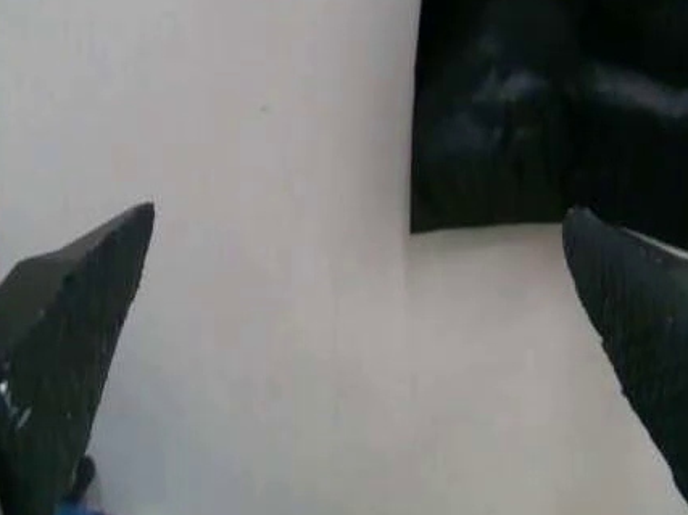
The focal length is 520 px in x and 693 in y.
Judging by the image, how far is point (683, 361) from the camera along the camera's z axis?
0.092m

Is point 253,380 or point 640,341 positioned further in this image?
point 253,380

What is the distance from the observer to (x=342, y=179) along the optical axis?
0.494 meters

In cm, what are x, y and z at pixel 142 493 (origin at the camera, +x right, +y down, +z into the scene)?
(-22.9, 20.1, 58.9)

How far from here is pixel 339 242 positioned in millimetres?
514

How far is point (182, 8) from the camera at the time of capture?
0.430 metres

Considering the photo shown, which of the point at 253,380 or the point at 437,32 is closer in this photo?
the point at 437,32

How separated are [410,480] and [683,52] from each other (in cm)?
41.8

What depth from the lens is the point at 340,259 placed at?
20.48 inches

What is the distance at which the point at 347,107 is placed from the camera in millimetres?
472

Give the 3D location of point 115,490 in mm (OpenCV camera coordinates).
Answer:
(-259, 197, 584)

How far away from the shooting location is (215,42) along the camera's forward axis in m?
0.442

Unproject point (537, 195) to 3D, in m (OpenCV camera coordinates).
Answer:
(0.177, -0.043, 0.492)

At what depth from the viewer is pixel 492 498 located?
639mm

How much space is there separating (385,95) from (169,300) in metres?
0.258

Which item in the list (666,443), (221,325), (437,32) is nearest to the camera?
(666,443)

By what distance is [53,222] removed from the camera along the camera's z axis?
1.563 ft

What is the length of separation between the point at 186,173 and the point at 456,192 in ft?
0.818

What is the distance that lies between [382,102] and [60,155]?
11.64 inches

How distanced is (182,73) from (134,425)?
29.4cm

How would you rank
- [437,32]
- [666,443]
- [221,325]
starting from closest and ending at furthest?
[666,443] → [437,32] → [221,325]

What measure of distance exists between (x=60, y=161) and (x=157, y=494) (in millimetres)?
302

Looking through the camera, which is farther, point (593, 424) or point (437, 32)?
point (593, 424)
